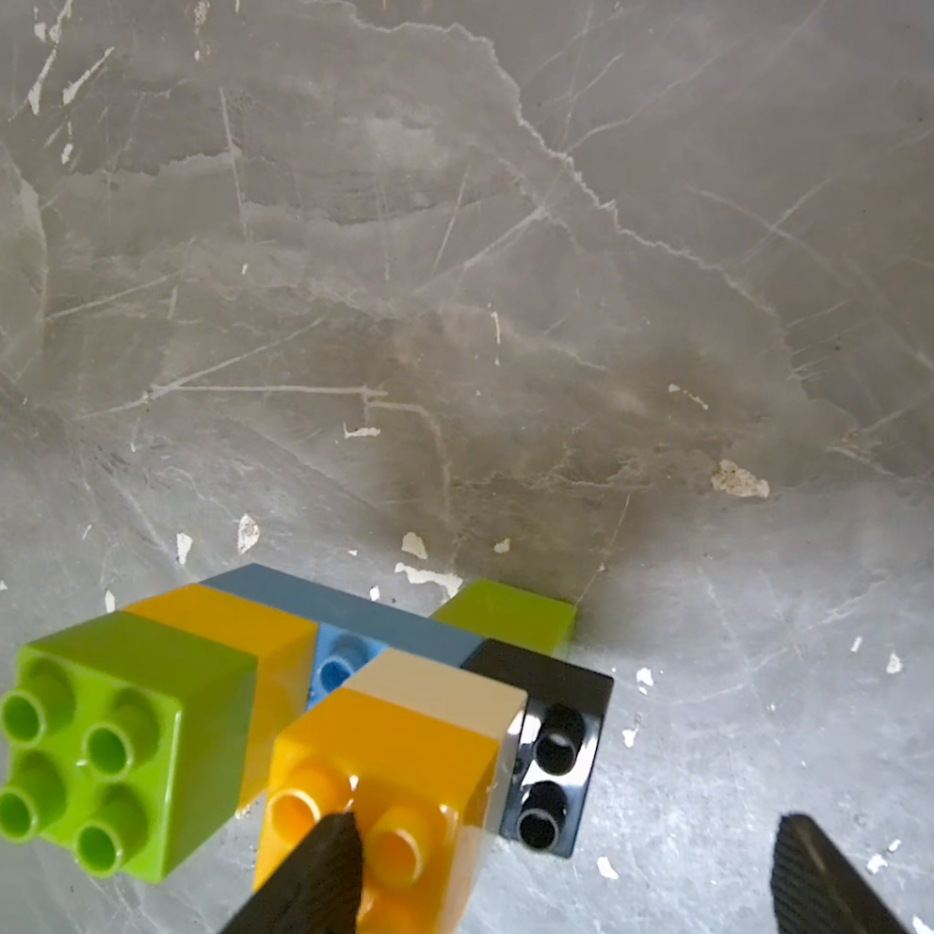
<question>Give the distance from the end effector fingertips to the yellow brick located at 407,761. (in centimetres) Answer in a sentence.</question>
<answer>Measured at the fingertips, my distance to the yellow brick located at 407,761 is 2.7 centimeters.</answer>
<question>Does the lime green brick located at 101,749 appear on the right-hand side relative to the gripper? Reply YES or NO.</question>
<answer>NO.</answer>
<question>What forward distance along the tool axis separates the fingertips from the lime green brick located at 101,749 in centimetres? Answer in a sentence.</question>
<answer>The forward offset of the lime green brick located at 101,749 from the gripper's fingertips along the gripper's axis is 1.3 centimeters.</answer>
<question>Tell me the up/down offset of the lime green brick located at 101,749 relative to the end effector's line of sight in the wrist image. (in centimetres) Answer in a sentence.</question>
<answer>In the tool frame, the lime green brick located at 101,749's up/down displacement from the approach line is 0.4 centimeters up.</answer>
